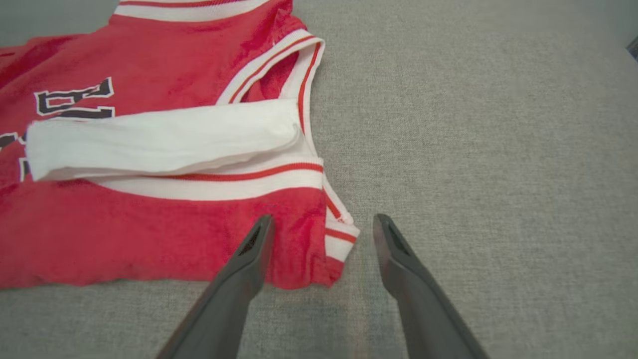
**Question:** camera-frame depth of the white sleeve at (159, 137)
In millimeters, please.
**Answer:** around 124 mm

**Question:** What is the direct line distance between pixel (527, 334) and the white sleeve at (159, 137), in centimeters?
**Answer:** around 20.3 cm

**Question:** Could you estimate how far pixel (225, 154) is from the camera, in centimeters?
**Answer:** around 12.1 cm

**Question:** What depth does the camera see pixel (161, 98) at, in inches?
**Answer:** around 6.3 in

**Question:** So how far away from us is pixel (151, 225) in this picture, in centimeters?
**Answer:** around 12.0 cm

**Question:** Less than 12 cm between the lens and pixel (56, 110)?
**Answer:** no

